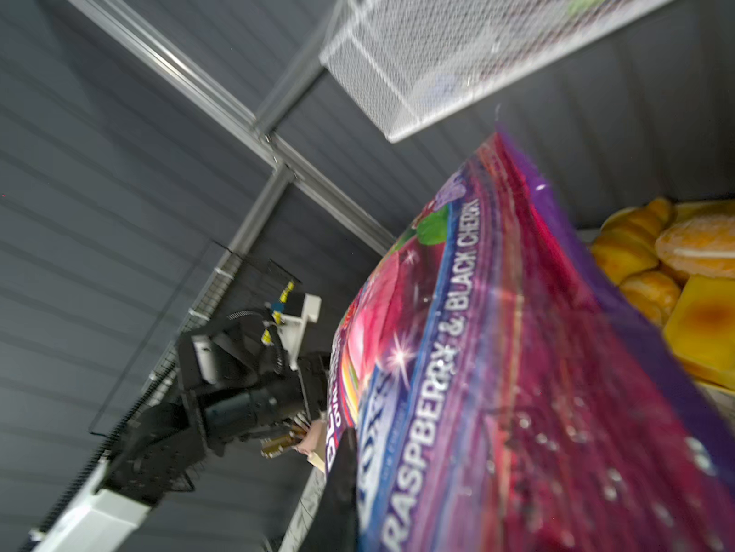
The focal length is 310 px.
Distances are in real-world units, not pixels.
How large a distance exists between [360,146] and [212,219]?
0.338 m

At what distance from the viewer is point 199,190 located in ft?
2.101

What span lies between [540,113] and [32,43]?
31.27 inches

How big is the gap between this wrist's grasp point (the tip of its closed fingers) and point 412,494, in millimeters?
38

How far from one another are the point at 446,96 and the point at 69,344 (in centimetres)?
68.2

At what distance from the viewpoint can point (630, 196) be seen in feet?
1.409

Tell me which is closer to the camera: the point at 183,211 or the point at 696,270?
the point at 696,270

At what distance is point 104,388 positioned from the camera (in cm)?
56.2

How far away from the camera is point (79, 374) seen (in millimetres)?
544

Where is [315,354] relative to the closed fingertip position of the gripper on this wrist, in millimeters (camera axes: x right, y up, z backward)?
(-65, -41, -289)

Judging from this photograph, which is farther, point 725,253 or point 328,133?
point 328,133

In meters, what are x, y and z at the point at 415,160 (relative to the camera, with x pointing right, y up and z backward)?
(0.088, 0.201, -0.566)

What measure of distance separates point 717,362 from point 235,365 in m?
0.486

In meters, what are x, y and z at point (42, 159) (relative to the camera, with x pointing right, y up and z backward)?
(-0.532, 0.180, -0.517)

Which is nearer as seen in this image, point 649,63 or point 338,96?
point 649,63

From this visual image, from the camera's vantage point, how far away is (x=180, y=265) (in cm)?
62.2

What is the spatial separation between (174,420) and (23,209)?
1.498ft

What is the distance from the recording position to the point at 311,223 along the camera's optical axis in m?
0.782

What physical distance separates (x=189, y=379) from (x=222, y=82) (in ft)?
1.805

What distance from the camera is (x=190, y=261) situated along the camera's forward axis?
632mm

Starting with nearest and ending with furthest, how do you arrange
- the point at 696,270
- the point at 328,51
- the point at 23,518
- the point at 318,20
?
the point at 328,51
the point at 696,270
the point at 318,20
the point at 23,518

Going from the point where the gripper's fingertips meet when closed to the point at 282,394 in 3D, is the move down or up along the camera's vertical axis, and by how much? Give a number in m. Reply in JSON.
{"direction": "down", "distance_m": 0.081}

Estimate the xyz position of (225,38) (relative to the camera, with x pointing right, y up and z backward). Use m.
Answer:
(-0.234, 0.369, -0.510)

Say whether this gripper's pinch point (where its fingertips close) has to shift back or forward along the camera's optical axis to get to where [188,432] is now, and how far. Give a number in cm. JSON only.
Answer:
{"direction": "forward", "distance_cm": 22.8}

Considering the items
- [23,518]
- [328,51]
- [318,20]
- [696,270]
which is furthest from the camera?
[23,518]

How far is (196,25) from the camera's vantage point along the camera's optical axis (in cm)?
51.3

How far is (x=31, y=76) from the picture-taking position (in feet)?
1.671
